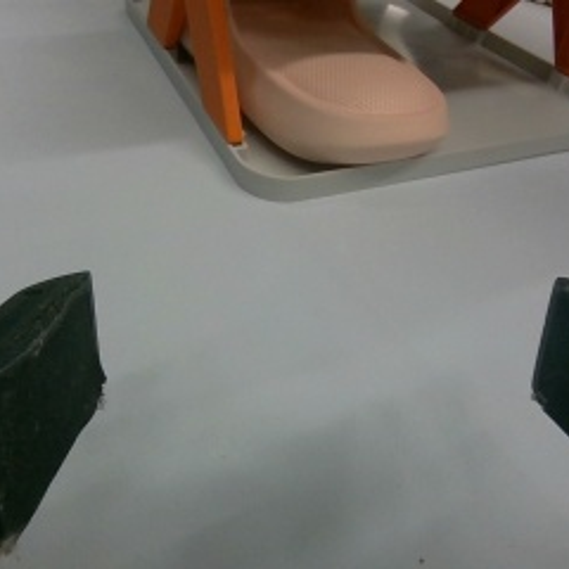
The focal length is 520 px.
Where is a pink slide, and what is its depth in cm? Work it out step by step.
Position in the image: (335, 84)
Edges: (238, 82), (432, 82)
Size in pixels = 432 - 238 = 194 px
Physical size: about 9.0 cm
Depth = focal length * physical size / size in pixels = 520 * 9.0 / 194 = 24.1 cm
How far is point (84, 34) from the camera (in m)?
0.327
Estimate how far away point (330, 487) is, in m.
0.137
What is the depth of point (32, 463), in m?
0.075
